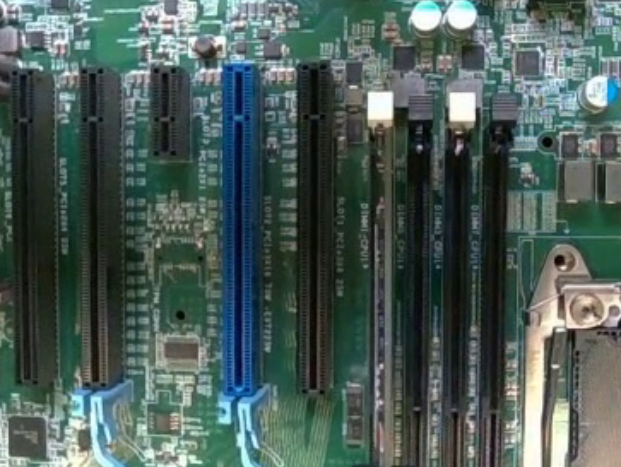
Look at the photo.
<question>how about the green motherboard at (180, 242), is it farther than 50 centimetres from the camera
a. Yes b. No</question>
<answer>b.</answer>
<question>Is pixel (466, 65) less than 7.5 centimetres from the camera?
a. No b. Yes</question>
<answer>a.</answer>
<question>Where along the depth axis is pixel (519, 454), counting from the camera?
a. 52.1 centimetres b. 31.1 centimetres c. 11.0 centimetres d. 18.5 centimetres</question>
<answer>d.</answer>
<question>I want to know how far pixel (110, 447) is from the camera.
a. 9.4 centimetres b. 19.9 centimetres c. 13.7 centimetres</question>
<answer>b.</answer>
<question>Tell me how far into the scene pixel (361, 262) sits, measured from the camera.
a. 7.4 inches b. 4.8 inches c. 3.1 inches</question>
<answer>a.</answer>
